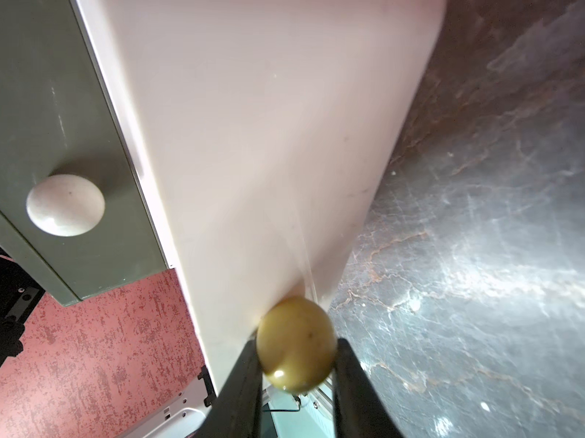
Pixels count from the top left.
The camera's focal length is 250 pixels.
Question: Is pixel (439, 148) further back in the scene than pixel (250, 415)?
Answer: Yes

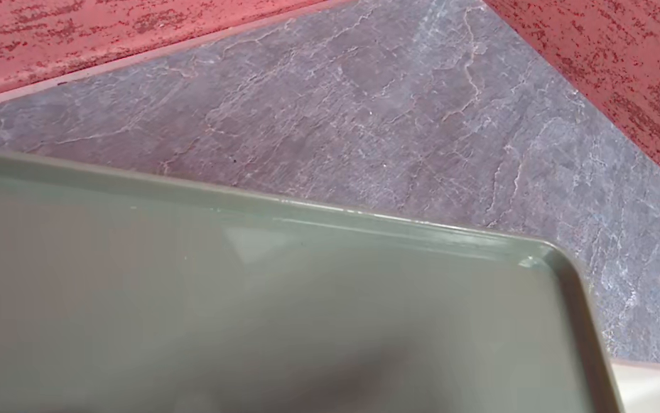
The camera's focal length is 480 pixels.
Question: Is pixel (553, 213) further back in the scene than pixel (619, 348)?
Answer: Yes

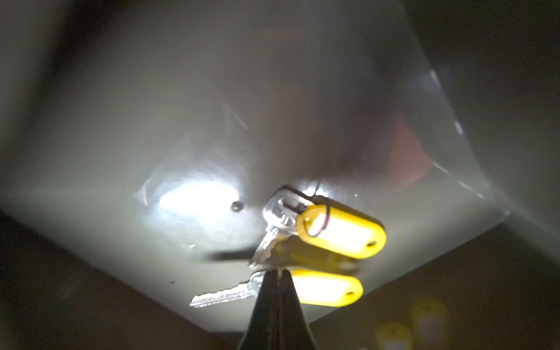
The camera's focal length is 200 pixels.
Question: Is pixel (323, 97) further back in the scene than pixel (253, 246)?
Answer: No

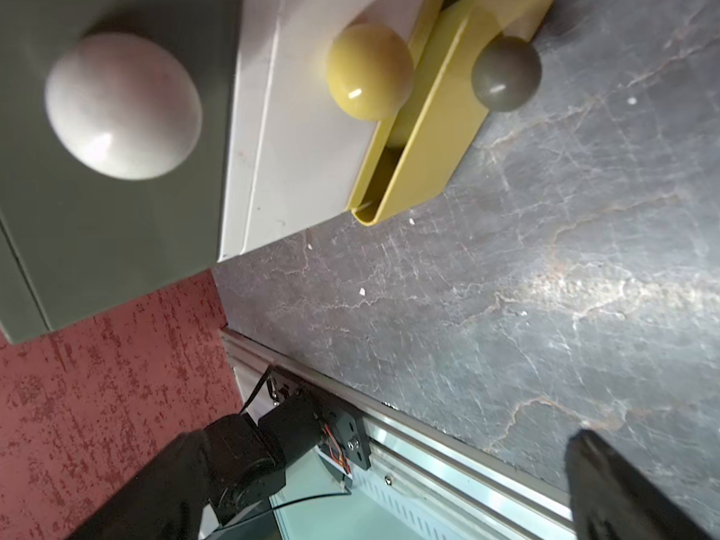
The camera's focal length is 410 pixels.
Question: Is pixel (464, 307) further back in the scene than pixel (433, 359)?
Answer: No

